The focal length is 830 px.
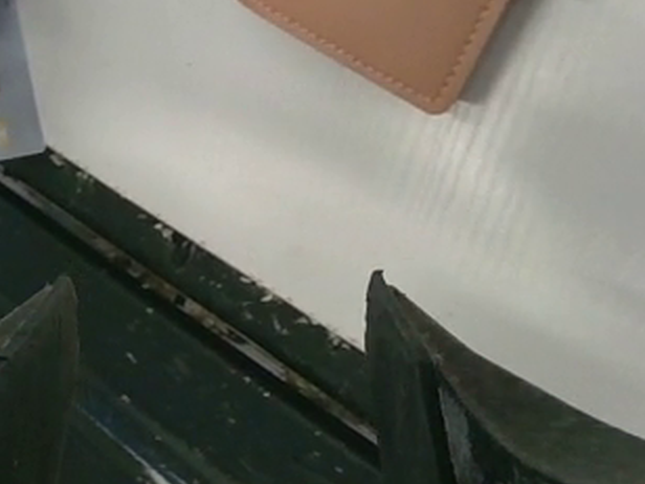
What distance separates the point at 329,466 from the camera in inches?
10.78

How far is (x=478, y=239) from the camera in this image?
225 millimetres

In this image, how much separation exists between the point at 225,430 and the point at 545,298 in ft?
0.43

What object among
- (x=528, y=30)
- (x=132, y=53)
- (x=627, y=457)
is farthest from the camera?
(x=132, y=53)

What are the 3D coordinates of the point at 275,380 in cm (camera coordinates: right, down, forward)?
(-1.7, 4.7, 28.5)

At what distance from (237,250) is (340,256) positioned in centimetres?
4.0

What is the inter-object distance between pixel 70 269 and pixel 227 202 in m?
0.09

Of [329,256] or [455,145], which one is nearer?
[455,145]

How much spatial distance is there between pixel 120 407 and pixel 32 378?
0.21 metres

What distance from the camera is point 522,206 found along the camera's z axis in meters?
0.22

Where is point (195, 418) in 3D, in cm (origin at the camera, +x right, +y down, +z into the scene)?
(-4.7, 6.4, 30.3)

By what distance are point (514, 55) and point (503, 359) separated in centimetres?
8.1

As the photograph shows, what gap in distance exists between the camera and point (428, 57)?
0.20 m

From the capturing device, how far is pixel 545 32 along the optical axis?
202mm

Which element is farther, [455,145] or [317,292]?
[317,292]

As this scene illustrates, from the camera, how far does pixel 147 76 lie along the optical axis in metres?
0.28

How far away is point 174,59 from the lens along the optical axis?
0.875ft

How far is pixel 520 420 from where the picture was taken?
8.9 cm

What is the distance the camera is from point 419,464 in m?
0.11

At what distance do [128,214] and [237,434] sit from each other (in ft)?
0.29

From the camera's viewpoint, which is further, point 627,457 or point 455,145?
point 455,145

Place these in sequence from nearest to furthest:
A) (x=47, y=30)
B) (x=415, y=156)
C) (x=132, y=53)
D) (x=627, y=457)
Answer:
(x=627, y=457) → (x=415, y=156) → (x=132, y=53) → (x=47, y=30)

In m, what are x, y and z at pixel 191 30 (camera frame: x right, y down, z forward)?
(-0.042, -0.068, 0.261)
